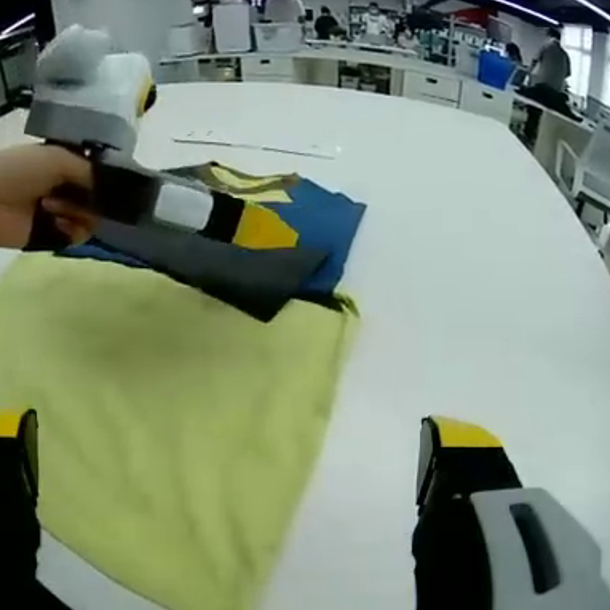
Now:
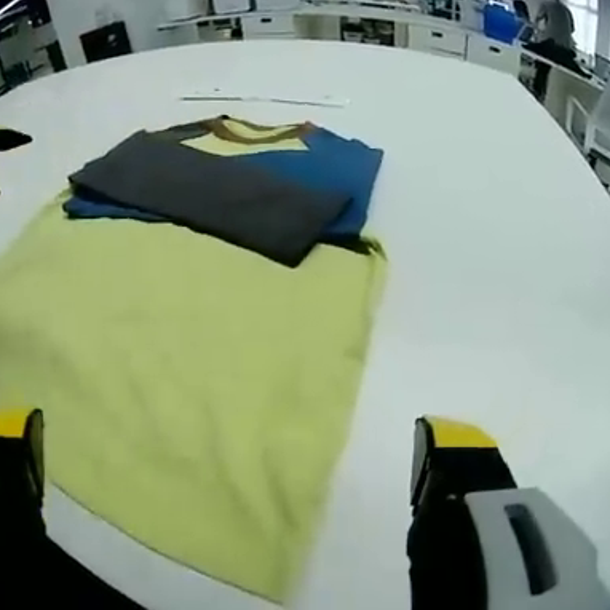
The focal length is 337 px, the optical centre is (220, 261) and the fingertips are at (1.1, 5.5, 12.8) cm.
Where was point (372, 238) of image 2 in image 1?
[345, 295]
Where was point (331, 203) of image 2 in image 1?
[309, 258]
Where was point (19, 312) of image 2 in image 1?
[3, 342]
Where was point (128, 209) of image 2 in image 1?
[113, 252]
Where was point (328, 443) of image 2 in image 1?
[287, 494]
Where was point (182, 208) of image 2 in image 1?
[164, 255]
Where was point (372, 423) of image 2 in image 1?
[333, 476]
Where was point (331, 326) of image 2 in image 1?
[298, 381]
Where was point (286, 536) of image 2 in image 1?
[242, 575]
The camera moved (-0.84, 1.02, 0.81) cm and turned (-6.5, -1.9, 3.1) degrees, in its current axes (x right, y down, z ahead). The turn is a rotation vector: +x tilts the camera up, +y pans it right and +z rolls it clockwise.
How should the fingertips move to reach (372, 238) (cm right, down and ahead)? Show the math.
In image 1: (345, 295)
Lens distortion: too large to triangulate
Depth by eye ≈ 23.2 cm
Right of the camera ≈ 11.3 cm
Down from the camera ≈ -1.7 cm
Offset = (right, down, depth) - fingertips = (11.3, -1.7, 23.2) - (1.1, 5.5, 12.8) = (10.2, -7.2, 10.4) cm
Between the fingers? no
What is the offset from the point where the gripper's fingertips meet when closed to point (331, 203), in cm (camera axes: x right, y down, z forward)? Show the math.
In image 1: (309, 258)
Lens distortion: too large to triangulate
Depth by eye ≈ 26.9 cm
Right of the camera ≈ 9.3 cm
Down from the camera ≈ -4.9 cm
Offset = (right, down, depth) - fingertips = (9.3, -4.9, 26.9) - (1.1, 5.5, 12.8) = (8.2, -10.4, 14.1) cm
Between the fingers? no
